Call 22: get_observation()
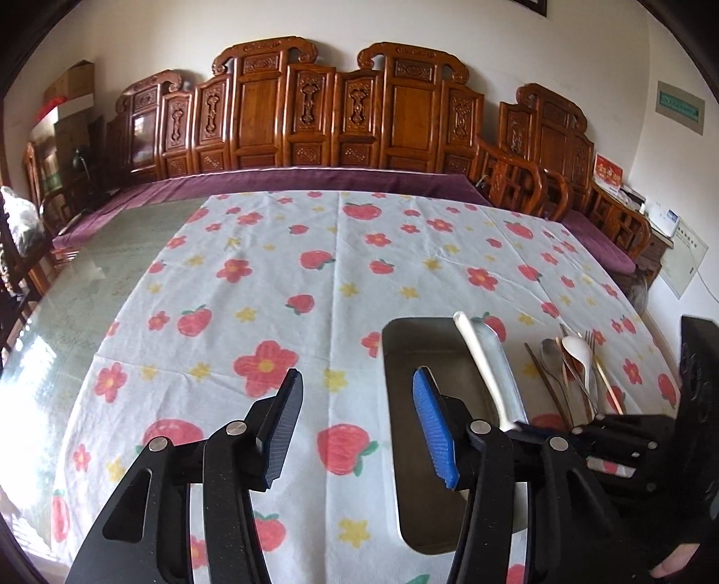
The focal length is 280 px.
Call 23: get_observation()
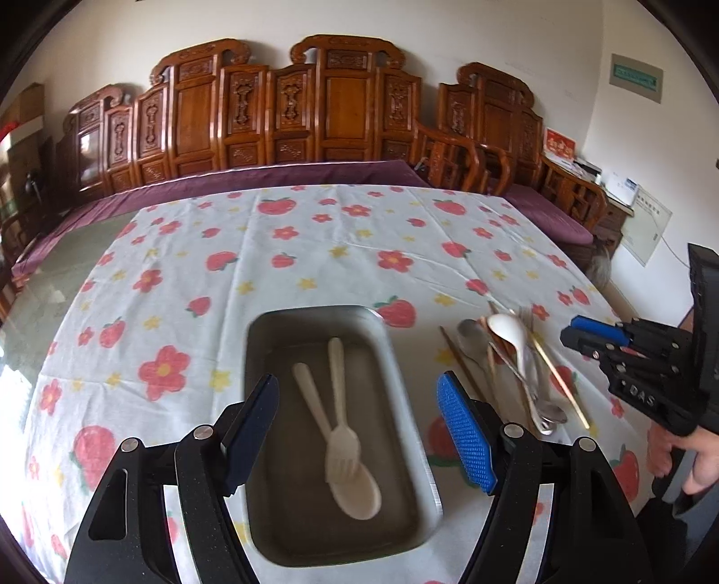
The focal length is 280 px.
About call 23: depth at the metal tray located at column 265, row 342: 257 mm
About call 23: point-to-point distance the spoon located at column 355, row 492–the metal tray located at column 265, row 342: 161 mm
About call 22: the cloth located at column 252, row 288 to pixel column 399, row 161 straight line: 1061 mm
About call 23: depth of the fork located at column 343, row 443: 194 mm
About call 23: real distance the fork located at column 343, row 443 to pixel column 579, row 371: 326 mm
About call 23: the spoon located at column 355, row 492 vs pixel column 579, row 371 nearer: The spoon located at column 355, row 492
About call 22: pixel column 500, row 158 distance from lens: 872 mm
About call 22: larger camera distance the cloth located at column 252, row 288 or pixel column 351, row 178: Pixel column 351, row 178
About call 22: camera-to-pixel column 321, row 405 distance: 250 mm
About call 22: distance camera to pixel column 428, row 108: 1000 mm
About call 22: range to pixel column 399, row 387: 267 mm
